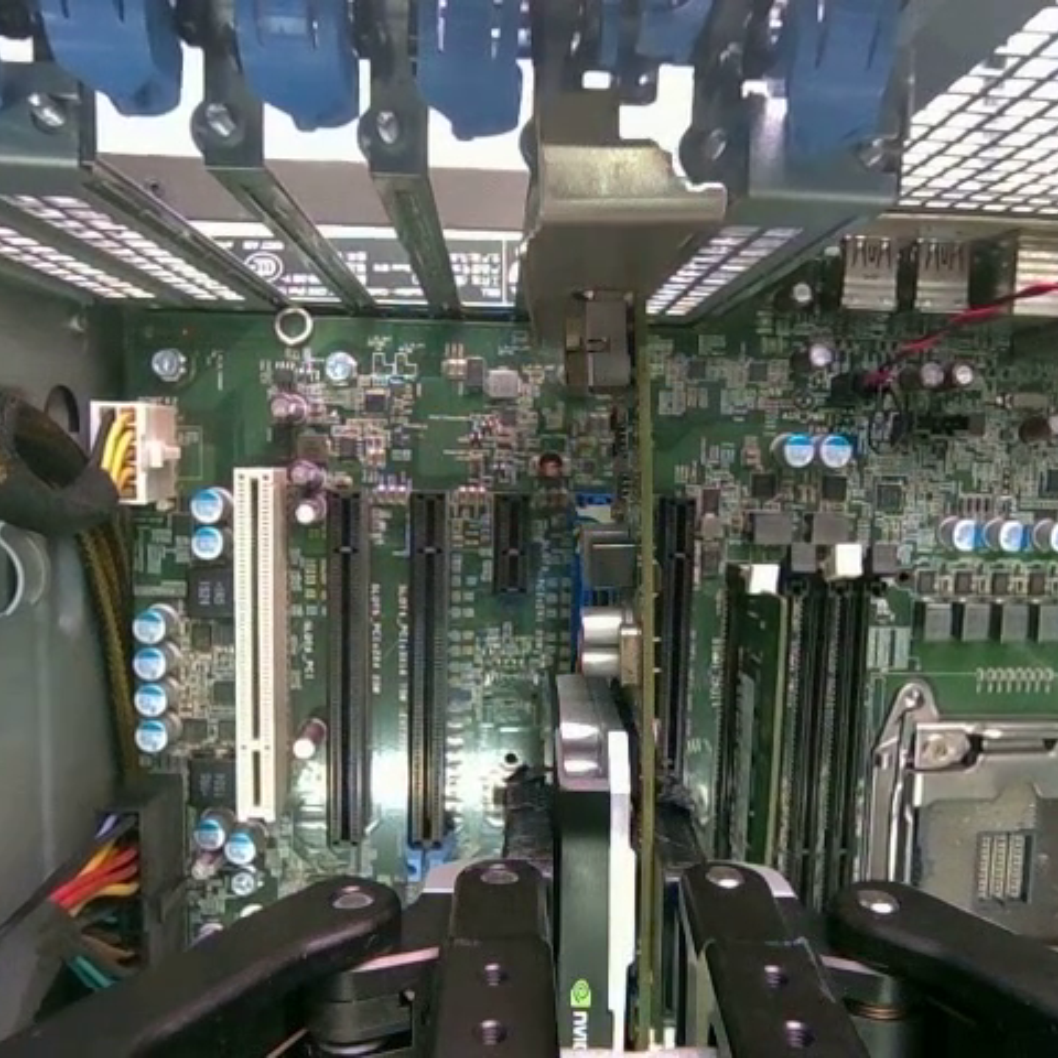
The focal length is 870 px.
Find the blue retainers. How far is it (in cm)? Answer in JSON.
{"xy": [303, 56], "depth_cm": 9.3}
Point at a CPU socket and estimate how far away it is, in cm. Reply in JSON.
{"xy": [1006, 829], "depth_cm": 23.3}
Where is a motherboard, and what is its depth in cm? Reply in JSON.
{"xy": [466, 439], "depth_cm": 21.8}
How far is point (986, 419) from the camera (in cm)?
22.5
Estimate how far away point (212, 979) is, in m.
0.081
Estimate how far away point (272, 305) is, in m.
0.208
